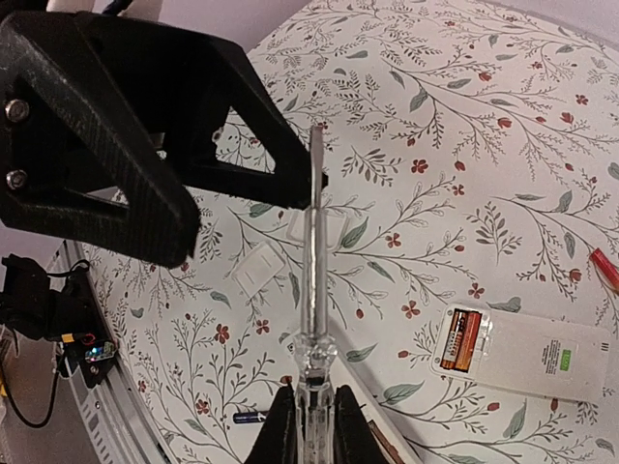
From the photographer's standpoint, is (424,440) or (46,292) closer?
(424,440)

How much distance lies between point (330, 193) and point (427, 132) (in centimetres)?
11.8

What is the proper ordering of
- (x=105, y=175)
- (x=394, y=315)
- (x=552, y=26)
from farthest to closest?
1. (x=552, y=26)
2. (x=394, y=315)
3. (x=105, y=175)

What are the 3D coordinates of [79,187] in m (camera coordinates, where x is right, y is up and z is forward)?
(-0.088, 0.016, 0.103)

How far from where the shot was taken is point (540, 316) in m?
0.205

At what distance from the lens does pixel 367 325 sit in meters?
0.256

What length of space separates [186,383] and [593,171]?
446 millimetres

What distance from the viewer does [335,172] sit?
0.333m

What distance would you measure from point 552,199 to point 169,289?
15.84 inches

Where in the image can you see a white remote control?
(532, 357)

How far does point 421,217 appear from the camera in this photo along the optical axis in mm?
278

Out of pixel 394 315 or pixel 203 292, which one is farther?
pixel 203 292

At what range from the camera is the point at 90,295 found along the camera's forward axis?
15.79 inches

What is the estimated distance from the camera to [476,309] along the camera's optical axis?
216 millimetres

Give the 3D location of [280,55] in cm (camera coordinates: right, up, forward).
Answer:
(-4.8, 27.7, 47.2)

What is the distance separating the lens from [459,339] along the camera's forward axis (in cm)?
21.2

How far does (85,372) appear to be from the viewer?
1.113ft

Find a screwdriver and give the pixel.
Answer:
(311, 251)

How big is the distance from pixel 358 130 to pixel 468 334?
0.772 feet
